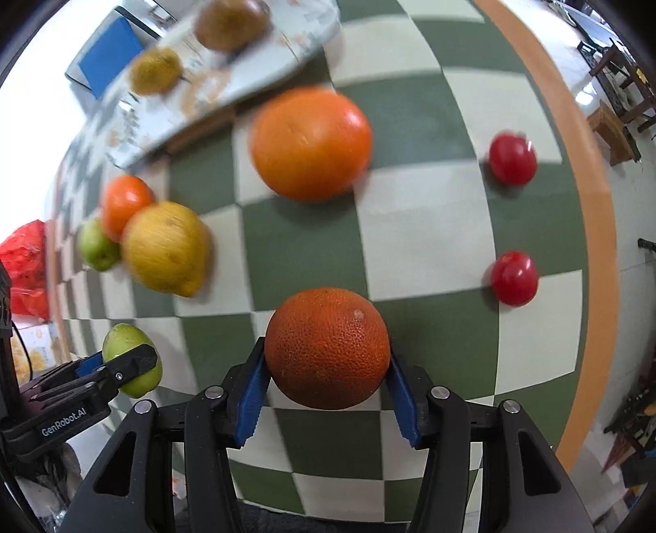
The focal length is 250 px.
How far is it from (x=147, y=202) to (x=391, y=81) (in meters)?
0.21

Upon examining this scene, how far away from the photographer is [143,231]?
122mm

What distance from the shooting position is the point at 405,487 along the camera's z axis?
0.15 meters

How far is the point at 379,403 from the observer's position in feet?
0.48

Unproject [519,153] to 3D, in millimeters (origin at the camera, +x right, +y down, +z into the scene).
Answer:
(104, -67, 93)

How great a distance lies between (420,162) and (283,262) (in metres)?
0.10

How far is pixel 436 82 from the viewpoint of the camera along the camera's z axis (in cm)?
11.9

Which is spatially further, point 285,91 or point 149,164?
point 149,164

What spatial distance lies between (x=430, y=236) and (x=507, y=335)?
0.260 feet

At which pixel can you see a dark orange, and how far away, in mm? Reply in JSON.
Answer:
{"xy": [327, 349], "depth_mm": 83}

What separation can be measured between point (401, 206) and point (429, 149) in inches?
1.60

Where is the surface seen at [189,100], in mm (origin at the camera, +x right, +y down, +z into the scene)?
(-124, -163, 163)

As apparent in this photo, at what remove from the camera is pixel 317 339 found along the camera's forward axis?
0.08 metres

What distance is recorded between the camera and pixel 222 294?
0.17 metres

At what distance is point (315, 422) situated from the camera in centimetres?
16.1

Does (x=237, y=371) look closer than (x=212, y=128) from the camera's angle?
Yes

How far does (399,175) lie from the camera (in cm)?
13.4

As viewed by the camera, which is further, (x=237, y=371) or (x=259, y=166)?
(x=259, y=166)
